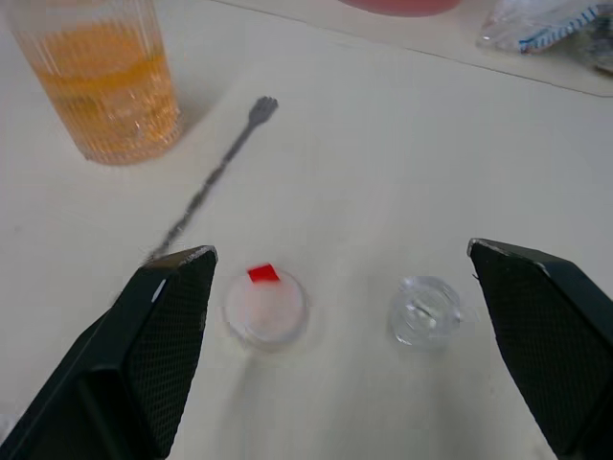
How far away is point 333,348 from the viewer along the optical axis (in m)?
0.173

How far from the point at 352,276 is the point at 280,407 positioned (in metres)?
0.073

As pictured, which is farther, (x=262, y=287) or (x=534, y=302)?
(x=262, y=287)

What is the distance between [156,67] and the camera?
205mm

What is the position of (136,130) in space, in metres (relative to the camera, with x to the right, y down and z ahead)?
(-0.100, -0.056, 0.218)

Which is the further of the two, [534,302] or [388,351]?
[388,351]

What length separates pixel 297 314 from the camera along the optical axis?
0.181m

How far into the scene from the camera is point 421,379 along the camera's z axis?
16.8 cm

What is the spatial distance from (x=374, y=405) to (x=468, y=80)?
27.3cm

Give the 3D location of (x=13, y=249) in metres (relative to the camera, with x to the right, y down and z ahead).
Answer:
(-0.150, 0.012, 0.189)

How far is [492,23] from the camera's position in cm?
32.4

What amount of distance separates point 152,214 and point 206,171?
4.3 cm

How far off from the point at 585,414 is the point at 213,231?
6.95 inches

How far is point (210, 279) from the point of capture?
0.101 metres

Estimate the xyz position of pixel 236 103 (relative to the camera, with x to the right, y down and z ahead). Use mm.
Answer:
(-52, -89, 272)

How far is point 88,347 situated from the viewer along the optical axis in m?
0.060

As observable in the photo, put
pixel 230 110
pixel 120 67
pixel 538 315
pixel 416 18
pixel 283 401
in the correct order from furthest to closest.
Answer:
1. pixel 416 18
2. pixel 230 110
3. pixel 120 67
4. pixel 283 401
5. pixel 538 315

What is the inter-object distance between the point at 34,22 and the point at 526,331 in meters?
0.217

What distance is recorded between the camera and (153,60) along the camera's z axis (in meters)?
0.201

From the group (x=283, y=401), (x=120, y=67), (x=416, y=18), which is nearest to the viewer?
(x=283, y=401)

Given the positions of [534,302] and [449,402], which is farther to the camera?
[449,402]

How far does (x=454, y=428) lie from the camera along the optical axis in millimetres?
157

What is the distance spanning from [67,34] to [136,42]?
0.100 ft
